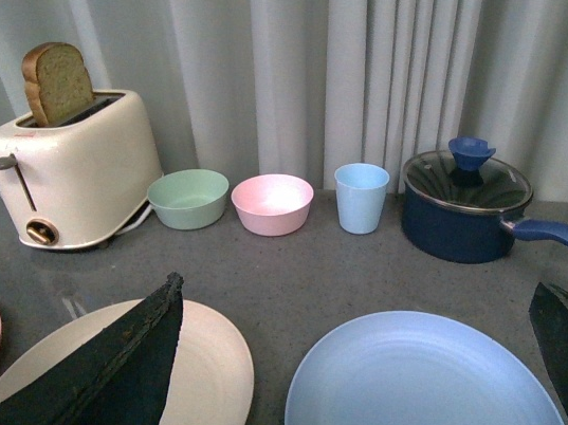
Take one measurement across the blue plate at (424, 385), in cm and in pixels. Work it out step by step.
Actual span ≈ 21.5 cm
Edge pixels: (292, 379), (536, 379)
Span in the image = 536 − 292 = 244 px
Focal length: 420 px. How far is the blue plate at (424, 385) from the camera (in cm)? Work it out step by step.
Distance = focal length × actual span / span in the image = 420 × 21.5 / 244 = 37.0 cm
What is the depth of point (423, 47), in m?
0.575
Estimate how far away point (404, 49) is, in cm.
57.4
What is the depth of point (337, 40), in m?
0.578
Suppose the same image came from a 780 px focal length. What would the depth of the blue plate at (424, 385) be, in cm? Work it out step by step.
Distance = focal length × actual span / span in the image = 780 × 21.5 / 244 = 68.7 cm
